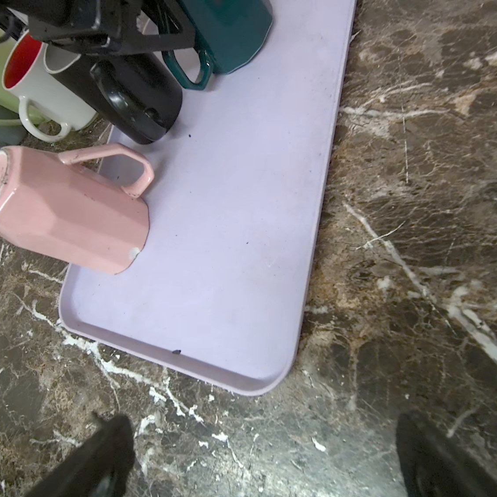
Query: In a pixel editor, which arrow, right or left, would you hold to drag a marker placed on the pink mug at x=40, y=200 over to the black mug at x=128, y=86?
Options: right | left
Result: right
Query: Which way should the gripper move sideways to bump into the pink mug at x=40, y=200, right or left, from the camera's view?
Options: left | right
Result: left
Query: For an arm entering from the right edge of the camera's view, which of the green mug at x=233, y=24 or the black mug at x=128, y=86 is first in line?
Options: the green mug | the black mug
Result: the green mug
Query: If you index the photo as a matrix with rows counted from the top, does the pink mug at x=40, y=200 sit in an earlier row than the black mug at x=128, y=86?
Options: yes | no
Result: no
